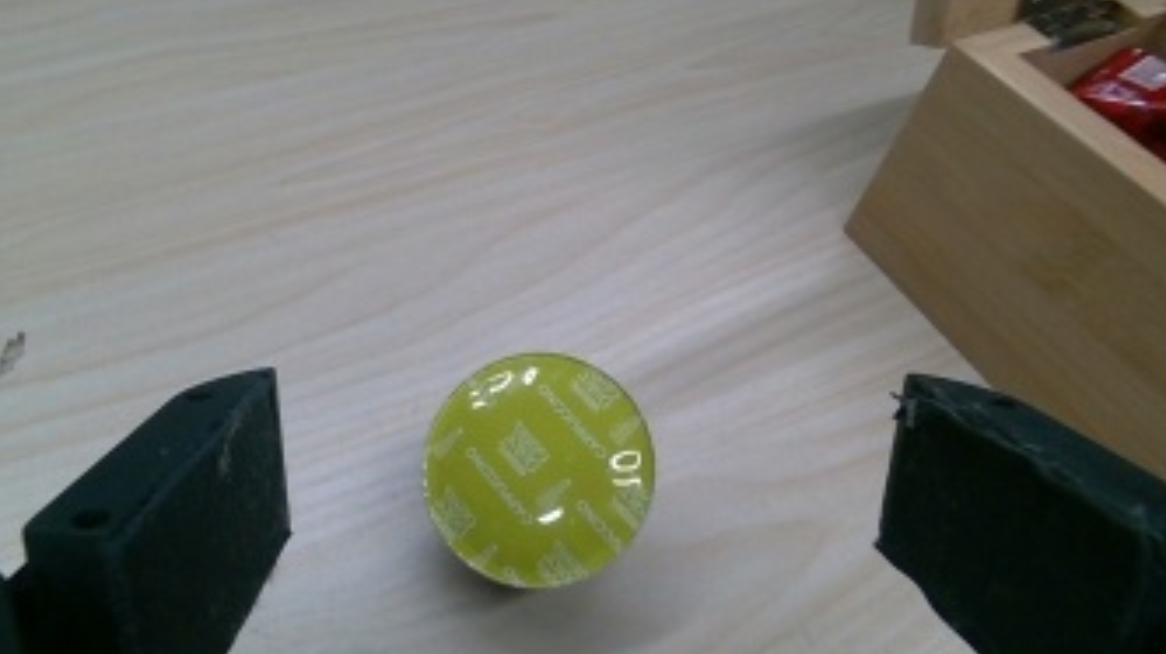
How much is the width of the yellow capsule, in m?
Around 0.052 meters, I'd say.

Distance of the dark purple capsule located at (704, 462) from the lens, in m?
The camera can't see the dark purple capsule from here.

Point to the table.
(306, 166)

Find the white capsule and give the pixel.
I'd need a view that shows the white capsule, and this one doesn't.

